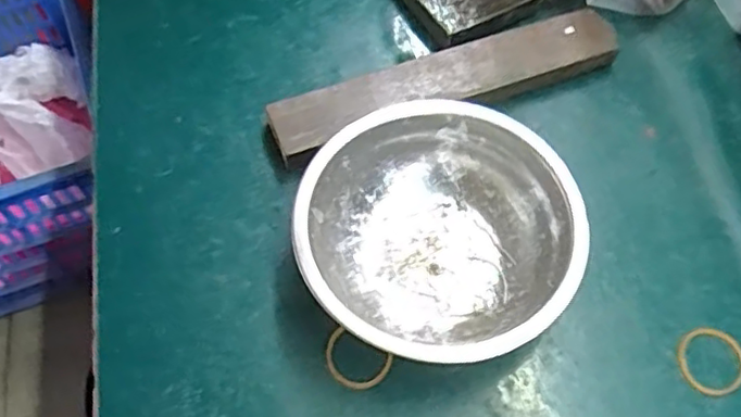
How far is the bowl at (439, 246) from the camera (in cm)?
32.5
